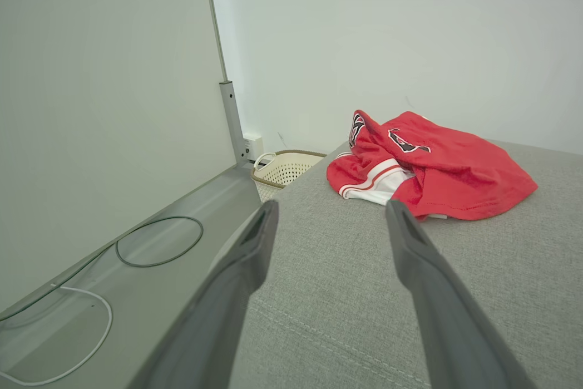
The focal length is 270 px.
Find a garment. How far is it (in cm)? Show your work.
Pixel: (435, 166)
Opposite edges: (350, 147), (527, 197)
Apparent span = sqrt((527 - 350)^2 + (197 - 147)^2) = 184 px
Real span: about 21.1 cm
Distance from the camera = focal length * real span / apparent span = 270 * 21.1 / 184 = 31.0 cm
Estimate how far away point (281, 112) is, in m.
0.924
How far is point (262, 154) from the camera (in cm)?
103.9
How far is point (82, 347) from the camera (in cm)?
49.7
